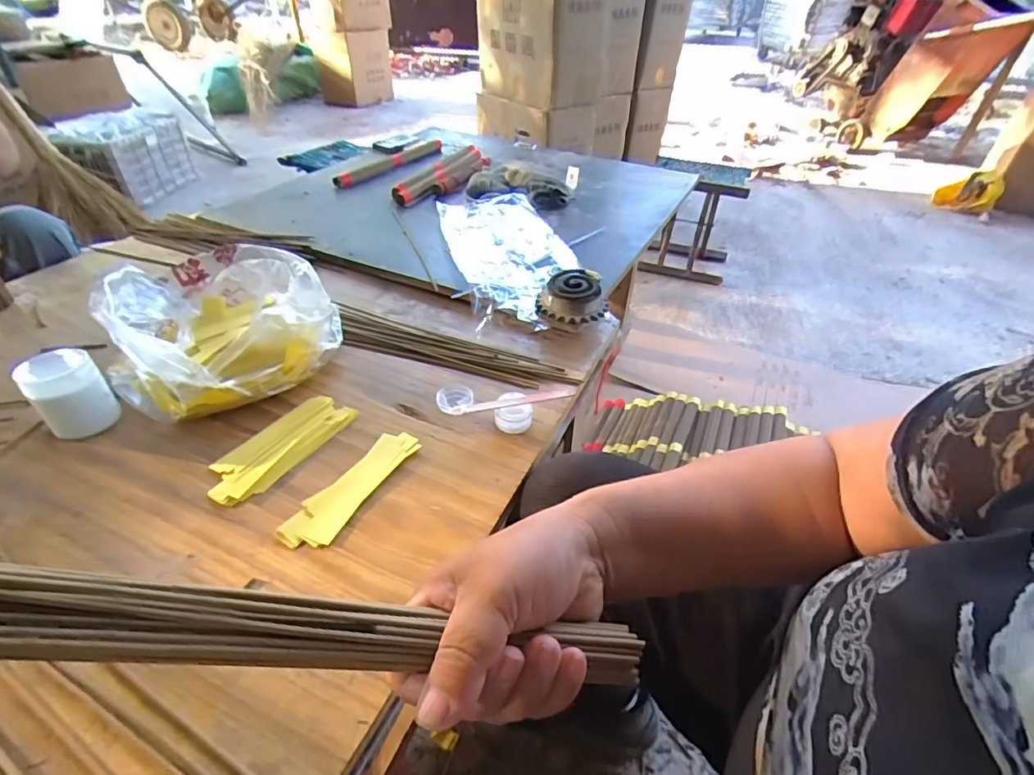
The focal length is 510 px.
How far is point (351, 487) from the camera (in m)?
0.43
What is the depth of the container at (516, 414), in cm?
50.3
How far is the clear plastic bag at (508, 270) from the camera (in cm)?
74.7
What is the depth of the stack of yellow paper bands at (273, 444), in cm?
47.1
